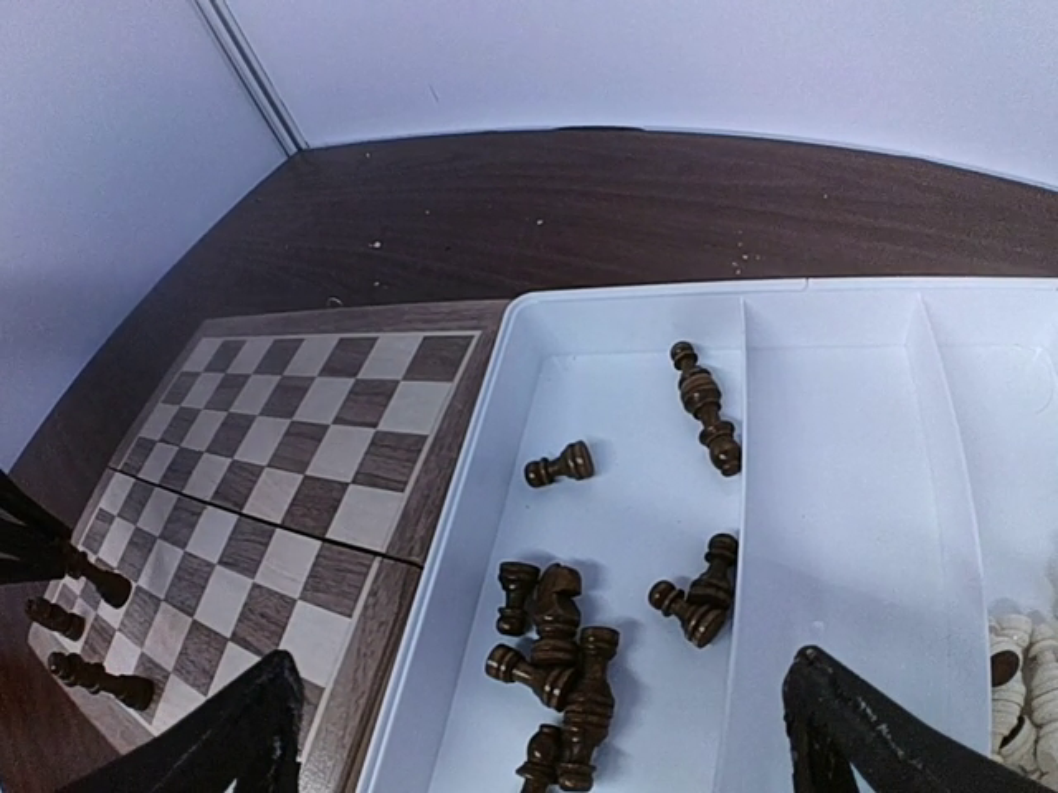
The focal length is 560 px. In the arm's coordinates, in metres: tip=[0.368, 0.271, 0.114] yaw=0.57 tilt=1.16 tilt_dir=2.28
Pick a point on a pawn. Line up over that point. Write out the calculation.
Pawn: at (574, 463)
Where the gripper would land: (635, 739)
Error right in the picture ≈ -0.014 m
Error up in the picture ≈ 0.108 m
Picture right, in the arm's axes = (cos(yaw), sin(yaw)) = (cos(0.57), sin(0.57)) = (0.842, 0.540)
Picture up, in the arm's axes = (-sin(yaw), cos(yaw)) = (-0.540, 0.842)
Move = error right * picture right + error up * picture up = -0.014 * (0.842, 0.540) + 0.108 * (-0.540, 0.842) = (-0.070, 0.083) m
Target = tip + move = (0.368, 0.271) + (-0.070, 0.083) = (0.298, 0.354) m
Length of the move = sqrt((-0.070)^2 + 0.083^2) = 0.109 m
Lined up before moving (within 0.02 m)? 0.109 >= 0.02, so no
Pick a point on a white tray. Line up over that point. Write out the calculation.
White tray: at (890, 403)
Where the gripper would land: (635, 739)
Error right in the picture ≈ 0.124 m
Error up in the picture ≈ 0.112 m
Picture right, in the arm's axes = (cos(yaw), sin(yaw)) = (cos(0.57), sin(0.57)) = (0.842, 0.540)
Picture up, in the arm's axes = (-sin(yaw), cos(yaw)) = (-0.540, 0.842)
Move = error right * picture right + error up * picture up = 0.124 * (0.842, 0.540) + 0.112 * (-0.540, 0.842) = (0.044, 0.161) m
Target = tip + move = (0.368, 0.271) + (0.044, 0.161) = (0.412, 0.432) m
Length of the move = sqrt(0.044^2 + 0.161^2) = 0.167 m
Lined up before moving (within 0.02 m)? 0.167 >= 0.02, so no
